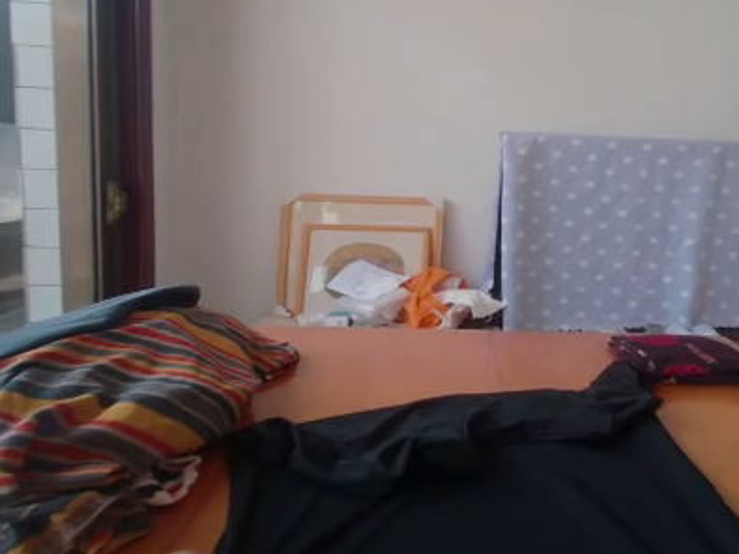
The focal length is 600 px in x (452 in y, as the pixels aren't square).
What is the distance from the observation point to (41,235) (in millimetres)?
1809

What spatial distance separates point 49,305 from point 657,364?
1.684m

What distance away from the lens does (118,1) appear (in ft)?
4.895

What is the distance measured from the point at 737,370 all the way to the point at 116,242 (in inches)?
60.58

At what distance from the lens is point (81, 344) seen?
29.89 inches

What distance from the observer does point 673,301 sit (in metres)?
1.645

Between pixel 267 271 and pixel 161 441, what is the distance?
54.47 inches

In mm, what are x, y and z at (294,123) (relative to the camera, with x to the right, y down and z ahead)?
(-221, -617, 1810)

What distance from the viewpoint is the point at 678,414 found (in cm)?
74.9

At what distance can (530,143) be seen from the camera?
58.60 inches

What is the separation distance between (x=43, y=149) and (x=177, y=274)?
643 millimetres

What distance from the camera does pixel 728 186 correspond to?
1509 mm

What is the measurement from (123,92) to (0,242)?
2.744 m

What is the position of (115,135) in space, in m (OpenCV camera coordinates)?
(-0.636, -0.491, 1.627)

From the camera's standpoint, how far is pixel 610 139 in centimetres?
146.9

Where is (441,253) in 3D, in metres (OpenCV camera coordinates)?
(0.234, -0.098, 1.877)

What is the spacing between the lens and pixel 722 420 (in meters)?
0.726

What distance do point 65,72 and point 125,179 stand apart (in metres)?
0.371
